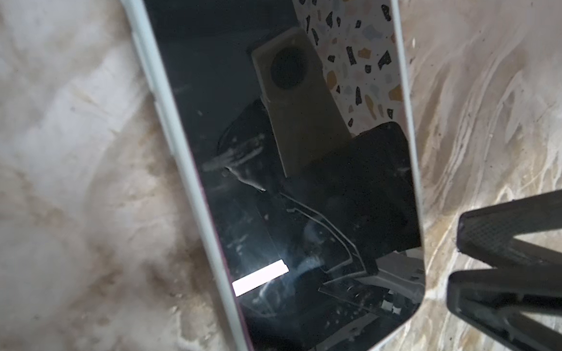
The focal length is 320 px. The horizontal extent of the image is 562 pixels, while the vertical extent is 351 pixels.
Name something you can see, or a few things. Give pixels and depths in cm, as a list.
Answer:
- phone case (149, 51): 7.5 cm

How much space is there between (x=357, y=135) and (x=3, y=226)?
0.097 m

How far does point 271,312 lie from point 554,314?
71 millimetres

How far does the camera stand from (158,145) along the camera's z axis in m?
0.082

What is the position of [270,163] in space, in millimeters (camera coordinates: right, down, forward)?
(-3, -3, 94)

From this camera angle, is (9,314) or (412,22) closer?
(9,314)

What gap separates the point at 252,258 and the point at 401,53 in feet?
0.257

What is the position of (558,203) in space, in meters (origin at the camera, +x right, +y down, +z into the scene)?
(0.079, 0.008, 0.100)

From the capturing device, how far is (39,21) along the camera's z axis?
6.8 cm

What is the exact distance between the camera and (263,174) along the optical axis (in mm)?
93

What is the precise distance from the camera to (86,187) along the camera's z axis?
73 mm

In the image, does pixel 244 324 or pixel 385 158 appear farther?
pixel 385 158

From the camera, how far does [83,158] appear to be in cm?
7.3

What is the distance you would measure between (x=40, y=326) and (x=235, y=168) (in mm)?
59

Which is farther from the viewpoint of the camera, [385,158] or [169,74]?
[385,158]

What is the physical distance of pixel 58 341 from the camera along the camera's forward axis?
7.2 centimetres

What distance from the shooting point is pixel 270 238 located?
0.308 feet

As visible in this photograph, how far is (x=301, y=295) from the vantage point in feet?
0.325
